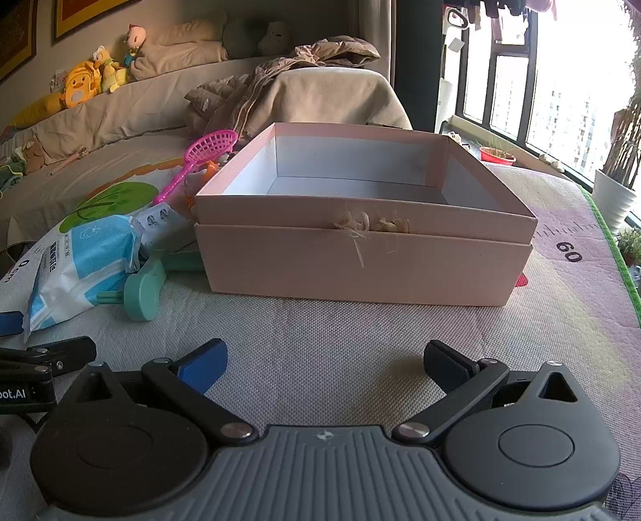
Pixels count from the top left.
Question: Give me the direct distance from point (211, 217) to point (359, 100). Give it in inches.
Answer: 22.9 in.

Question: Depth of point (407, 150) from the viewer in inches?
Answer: 11.9 in.

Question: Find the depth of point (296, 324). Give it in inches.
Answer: 6.6 in.

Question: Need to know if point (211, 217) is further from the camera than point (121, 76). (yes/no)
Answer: No.

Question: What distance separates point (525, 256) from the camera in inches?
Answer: 5.4 in.

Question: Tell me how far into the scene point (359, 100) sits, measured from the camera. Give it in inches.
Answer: 23.7 in.

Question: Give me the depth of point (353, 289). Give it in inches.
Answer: 6.8 in.

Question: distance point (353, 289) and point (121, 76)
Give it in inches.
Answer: 60.3 in.

